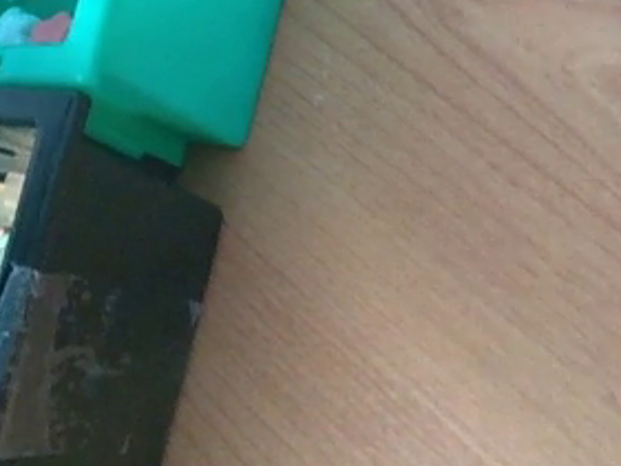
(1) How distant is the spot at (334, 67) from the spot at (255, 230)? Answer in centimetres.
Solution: 5.4 centimetres
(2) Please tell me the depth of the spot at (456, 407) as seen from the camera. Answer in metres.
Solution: 0.215 metres
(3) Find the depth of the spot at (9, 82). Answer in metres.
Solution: 0.210 metres
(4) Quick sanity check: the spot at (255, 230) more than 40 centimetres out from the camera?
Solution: no
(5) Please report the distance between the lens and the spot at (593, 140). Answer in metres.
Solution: 0.215 metres
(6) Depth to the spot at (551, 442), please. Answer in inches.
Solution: 8.0 inches
